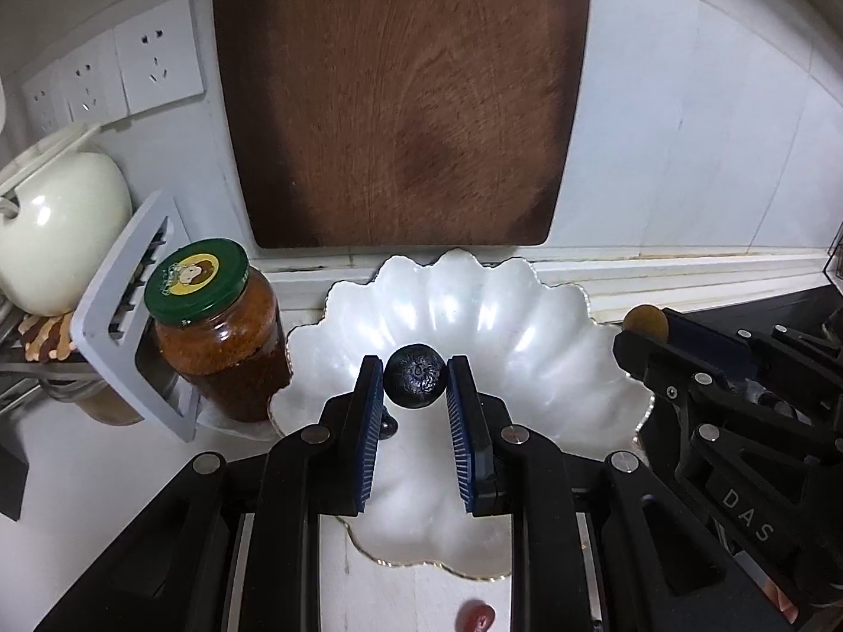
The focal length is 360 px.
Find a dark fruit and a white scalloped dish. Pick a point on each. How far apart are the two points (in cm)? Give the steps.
Dark fruit: pixel (413, 382), depth ≈ 11.3 cm
White scalloped dish: pixel (531, 342), depth ≈ 33.6 cm
Difference across the image ≈ 11.9 cm
Depth difference = 33.6 - 11.3 = 22.3 cm
Distance = sqrt(difference across the image^2 + depth difference^2) = sqrt(11.9^2 + 22.3^2) = 25.3 cm
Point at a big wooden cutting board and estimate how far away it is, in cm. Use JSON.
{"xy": [400, 22], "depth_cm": 20.0}
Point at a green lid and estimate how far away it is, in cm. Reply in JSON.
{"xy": [199, 281], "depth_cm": 21.4}
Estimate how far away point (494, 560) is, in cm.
16.3
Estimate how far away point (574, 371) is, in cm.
30.1
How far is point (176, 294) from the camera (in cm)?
20.3
